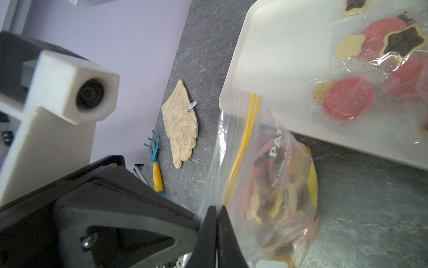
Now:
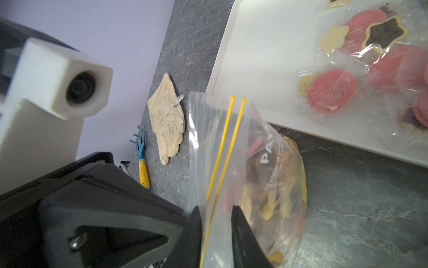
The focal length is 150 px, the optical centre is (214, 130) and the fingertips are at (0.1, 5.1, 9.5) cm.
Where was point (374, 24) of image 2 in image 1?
[392, 33]
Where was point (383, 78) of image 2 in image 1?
[403, 86]
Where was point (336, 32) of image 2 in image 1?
[352, 40]
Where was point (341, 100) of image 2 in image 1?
[358, 108]
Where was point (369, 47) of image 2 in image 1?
[387, 55]
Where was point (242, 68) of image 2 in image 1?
[256, 74]
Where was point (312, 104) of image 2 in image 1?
[328, 111]
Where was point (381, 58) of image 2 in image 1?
[401, 66]
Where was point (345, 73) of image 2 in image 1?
[362, 81]
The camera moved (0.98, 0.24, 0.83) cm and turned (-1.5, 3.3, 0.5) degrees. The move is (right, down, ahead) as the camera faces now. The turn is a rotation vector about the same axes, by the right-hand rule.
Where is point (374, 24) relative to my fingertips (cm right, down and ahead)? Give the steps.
In image 1: (392, 33)
Lens distortion: small
With the camera's turn undone = (392, 33) rotated by (1.5, -3.3, -0.5) degrees = (374, 32)
Disparity in y = 32 - 24 = 8 px, too small to triangulate
Depth ≈ 16.2 cm
Right of the camera ≈ 17.4 cm
Down from the camera ≈ -10.7 cm
Offset = (right, down, depth) - fingertips = (17.4, -10.7, 16.2) - (0.1, 5.1, 9.5) = (17.3, -15.8, 6.7) cm
Would closing now pinch that exact spot? no
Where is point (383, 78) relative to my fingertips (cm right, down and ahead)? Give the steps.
In image 1: (403, 86)
Lens distortion: small
With the camera's turn undone = (403, 86) rotated by (1.5, -3.3, -0.5) degrees = (383, 83)
Disparity in y = 83 - 78 = 5 px, too small to triangulate
Depth ≈ 15.7 cm
Right of the camera ≈ 17.8 cm
Down from the camera ≈ -5.1 cm
Offset = (right, down, depth) - fingertips = (17.8, -5.1, 15.7) - (0.1, 5.1, 9.5) = (17.7, -10.2, 6.2) cm
Would closing now pinch that exact spot? no
